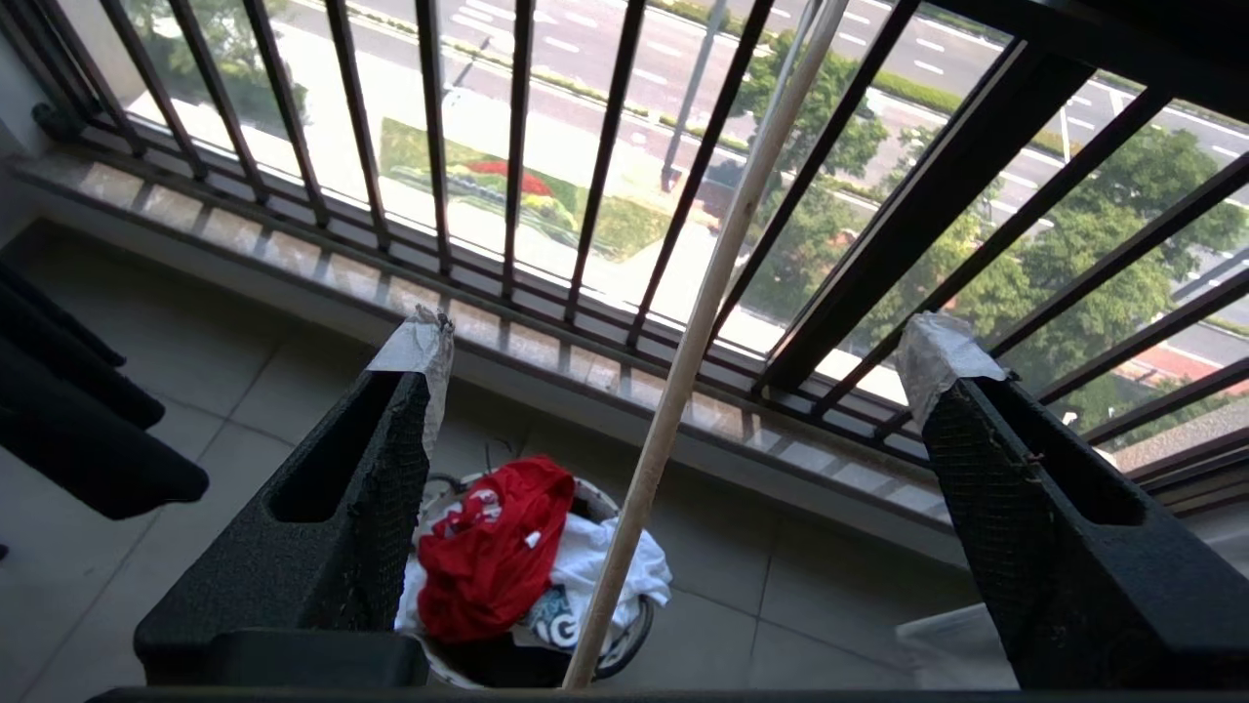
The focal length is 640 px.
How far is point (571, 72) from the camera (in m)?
0.78
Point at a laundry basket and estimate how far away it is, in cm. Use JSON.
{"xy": [540, 665], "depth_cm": 92.0}
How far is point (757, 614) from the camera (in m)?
1.30
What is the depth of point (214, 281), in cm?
137.3
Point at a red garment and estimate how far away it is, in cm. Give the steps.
Position in the image: (488, 572)
Endpoints: (424, 625), (570, 476)
Apparent size = sqrt((570 - 424)**2 + (625 - 476)**2) = 209 px
Actual size ~ 29.5 cm
Distance from the camera = focal length * actual size / apparent size = 640 * 29.5 / 209 = 90.3 cm
